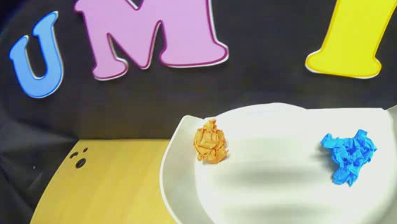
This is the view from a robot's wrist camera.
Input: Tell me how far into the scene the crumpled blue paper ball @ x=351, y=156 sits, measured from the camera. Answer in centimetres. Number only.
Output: 14
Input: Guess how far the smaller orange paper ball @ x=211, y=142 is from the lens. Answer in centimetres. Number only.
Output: 20
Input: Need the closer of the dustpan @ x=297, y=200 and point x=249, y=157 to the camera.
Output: dustpan @ x=297, y=200
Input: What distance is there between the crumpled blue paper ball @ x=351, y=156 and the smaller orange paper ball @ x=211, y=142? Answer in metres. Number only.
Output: 0.12
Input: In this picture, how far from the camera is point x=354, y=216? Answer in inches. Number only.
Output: 4
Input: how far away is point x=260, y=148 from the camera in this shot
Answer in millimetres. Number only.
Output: 181
